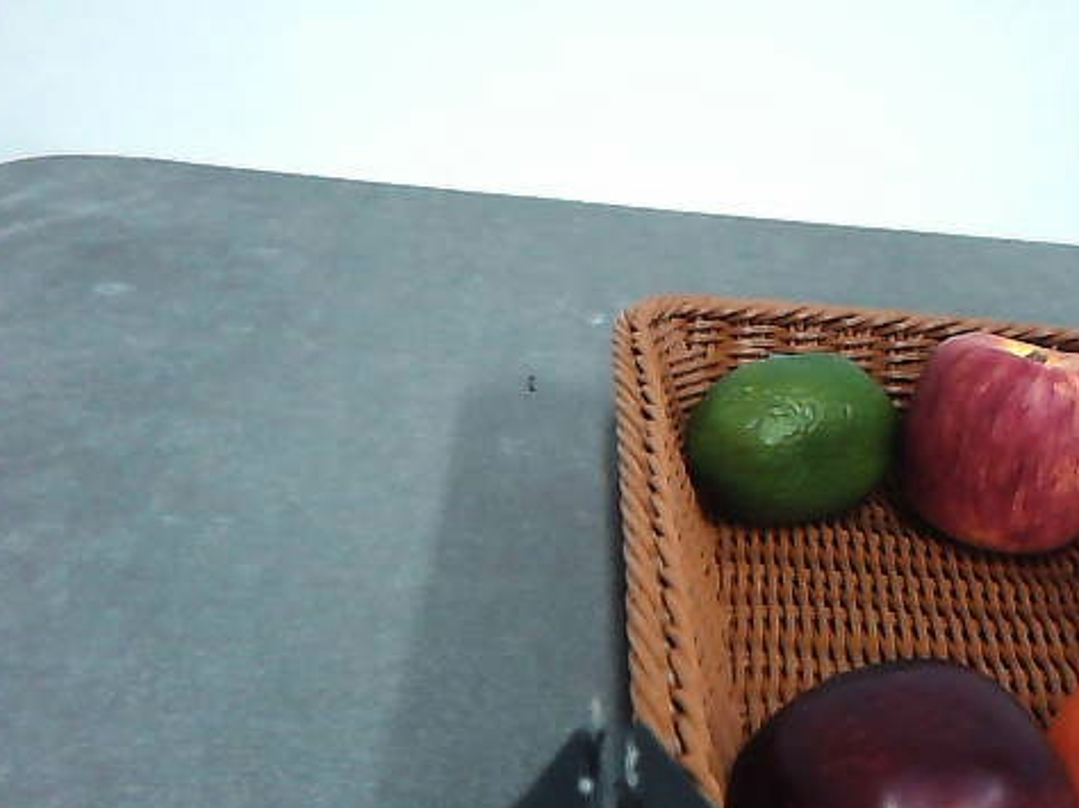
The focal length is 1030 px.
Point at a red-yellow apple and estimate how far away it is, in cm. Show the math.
Position in the image: (1014, 447)
Opposite edges: (991, 549), (1035, 347)
Span in pixels = √((1035 - 991)² + (549 - 347)²) = 207 px
Real span ≈ 6.8 cm
Depth = focal length × real span / span in pixels = 1030 × 6.8 / 207 = 33.8 cm
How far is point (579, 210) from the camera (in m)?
0.70
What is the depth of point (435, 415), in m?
0.44
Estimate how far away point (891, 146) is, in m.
0.70
